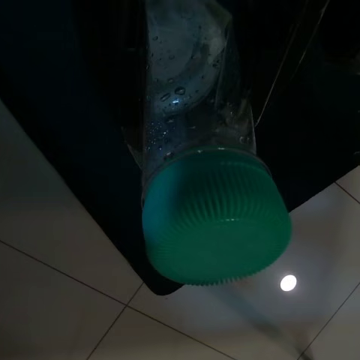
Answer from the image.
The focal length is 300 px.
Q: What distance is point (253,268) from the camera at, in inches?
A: 3 inches
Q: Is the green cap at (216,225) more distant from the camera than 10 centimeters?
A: nope
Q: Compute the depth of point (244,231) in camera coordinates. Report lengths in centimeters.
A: 7 centimeters
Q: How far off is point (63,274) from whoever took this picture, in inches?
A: 31 inches
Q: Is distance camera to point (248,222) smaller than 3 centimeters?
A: nope
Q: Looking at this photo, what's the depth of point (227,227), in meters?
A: 0.06 meters
